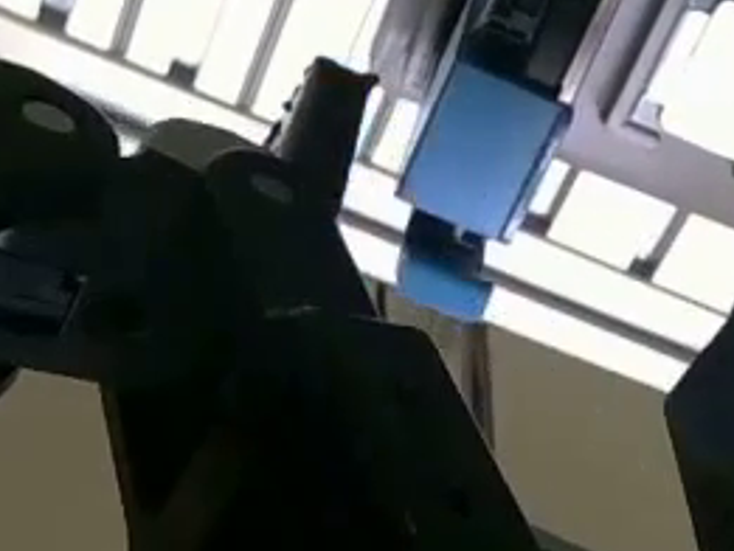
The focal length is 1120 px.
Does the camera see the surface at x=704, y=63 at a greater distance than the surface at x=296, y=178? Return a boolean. True
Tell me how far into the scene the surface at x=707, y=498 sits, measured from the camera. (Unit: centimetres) 13.4 cm.
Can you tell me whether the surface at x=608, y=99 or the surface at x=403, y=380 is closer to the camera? The surface at x=403, y=380.
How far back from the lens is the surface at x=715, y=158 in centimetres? 33.0 cm.
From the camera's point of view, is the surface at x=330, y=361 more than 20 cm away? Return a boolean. False
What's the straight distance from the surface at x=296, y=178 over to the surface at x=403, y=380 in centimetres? 3.4 cm.
